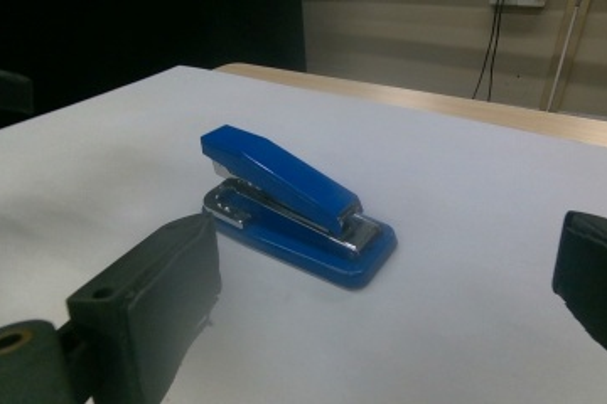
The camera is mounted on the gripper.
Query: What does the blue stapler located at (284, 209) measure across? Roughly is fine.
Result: 6 cm.
